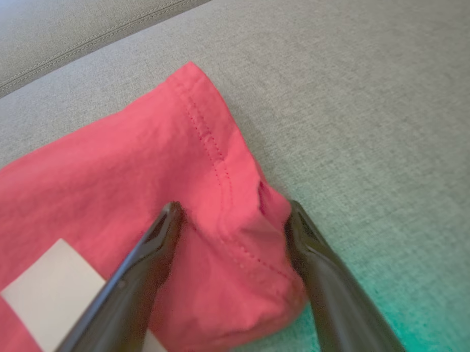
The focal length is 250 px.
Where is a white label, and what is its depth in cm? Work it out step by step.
Position in the image: (54, 285)
Endpoints: (24, 324), (89, 265)
Apparent span = √((89 − 24)² + (324 − 265)²) = 88 px
Actual span ≈ 2.9 cm
Depth = focal length × actual span ÷ apparent span = 250 × 2.9 ÷ 88 = 8.2 cm
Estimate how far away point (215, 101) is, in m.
0.114
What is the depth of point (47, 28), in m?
0.361
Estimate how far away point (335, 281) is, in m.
0.069
